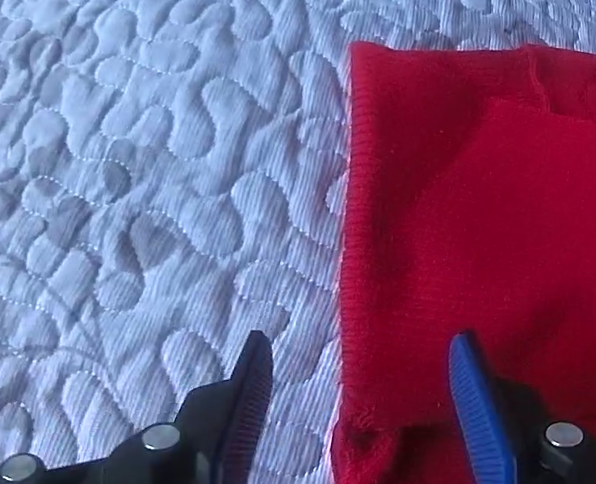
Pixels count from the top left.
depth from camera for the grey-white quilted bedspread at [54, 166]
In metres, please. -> 0.189 metres
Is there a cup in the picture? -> No, there isn't.
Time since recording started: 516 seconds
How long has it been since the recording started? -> 516 seconds
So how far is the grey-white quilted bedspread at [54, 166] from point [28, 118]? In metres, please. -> 0.033 metres
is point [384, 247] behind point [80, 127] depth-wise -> no
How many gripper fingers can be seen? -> Two gripper fingers can be seen.
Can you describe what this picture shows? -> A folded red piece of fabric lies on a pale quilted cover, with two dark gripper fingers reaching in from the bottom edge.
